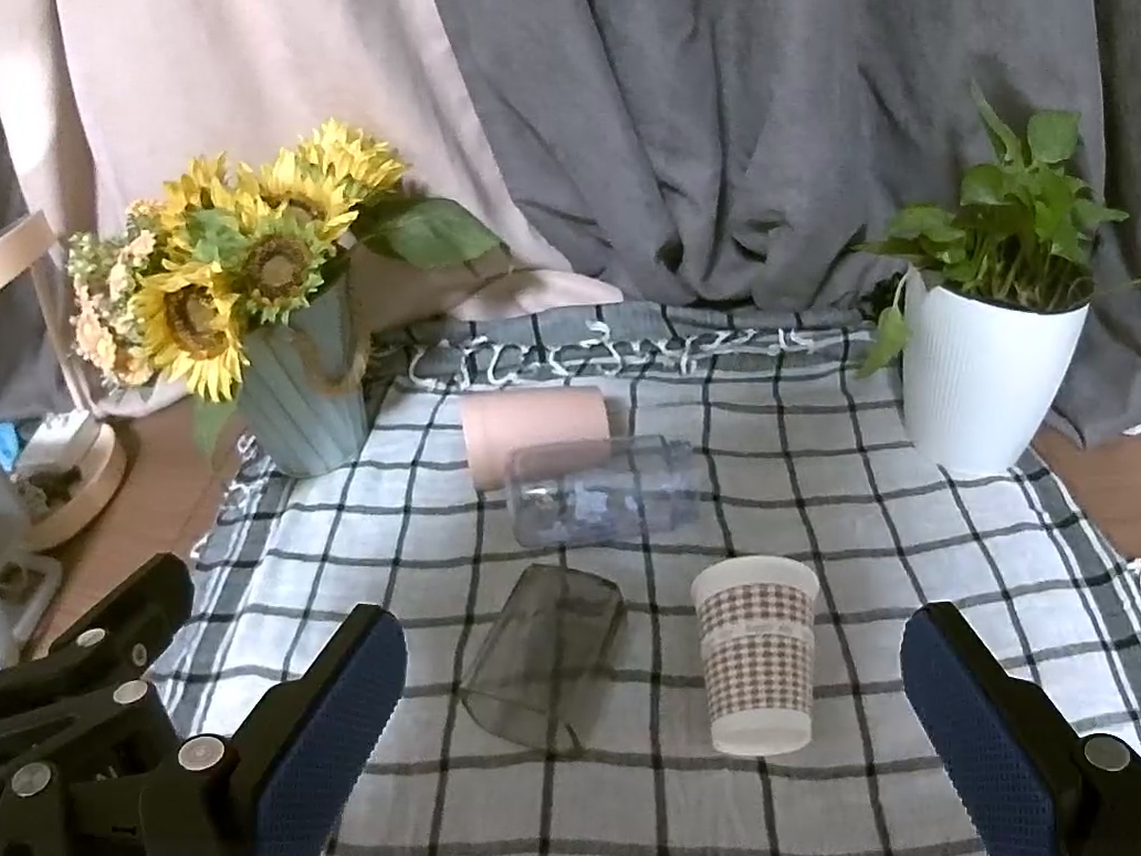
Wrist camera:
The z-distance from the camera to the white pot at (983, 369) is 16.5 inches.
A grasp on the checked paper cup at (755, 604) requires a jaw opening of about 2.2 inches.
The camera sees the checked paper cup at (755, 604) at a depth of 13.3 inches.
